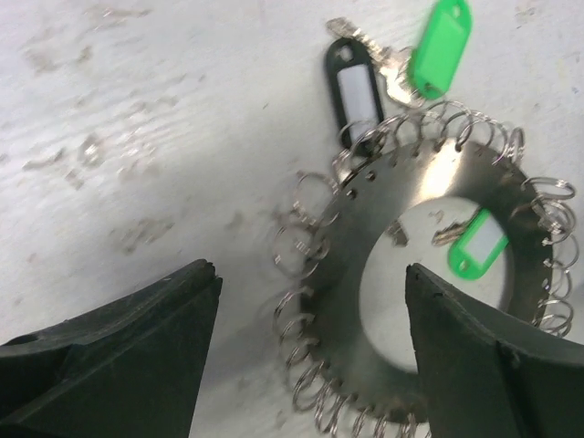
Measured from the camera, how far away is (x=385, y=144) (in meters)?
0.171

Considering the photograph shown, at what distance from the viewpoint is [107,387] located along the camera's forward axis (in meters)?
0.078

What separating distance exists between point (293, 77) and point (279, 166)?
0.118 feet

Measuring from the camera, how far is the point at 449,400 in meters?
0.091

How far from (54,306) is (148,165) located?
0.059 metres

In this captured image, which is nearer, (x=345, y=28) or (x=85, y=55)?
(x=85, y=55)

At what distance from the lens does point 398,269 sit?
18.1 cm

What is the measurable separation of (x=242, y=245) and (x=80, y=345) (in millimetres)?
90

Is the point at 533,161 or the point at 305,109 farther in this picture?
the point at 533,161

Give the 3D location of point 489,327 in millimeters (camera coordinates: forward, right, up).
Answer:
(81, 42, -23)

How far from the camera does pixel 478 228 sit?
0.186 meters

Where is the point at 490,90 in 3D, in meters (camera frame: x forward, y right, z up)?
(0.185, 0.097, 0.062)

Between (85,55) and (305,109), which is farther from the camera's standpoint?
(305,109)

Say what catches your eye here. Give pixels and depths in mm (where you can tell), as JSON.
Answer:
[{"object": "green-tagged key", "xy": [441, 37], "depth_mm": 169}, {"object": "keyring", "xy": [412, 182]}, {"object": "black-tagged key", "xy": [353, 86], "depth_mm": 159}]

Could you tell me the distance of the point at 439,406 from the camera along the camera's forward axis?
3.91 inches

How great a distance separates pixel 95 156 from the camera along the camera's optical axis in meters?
0.142

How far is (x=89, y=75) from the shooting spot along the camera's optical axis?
0.457 feet

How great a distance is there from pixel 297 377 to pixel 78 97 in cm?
13.7
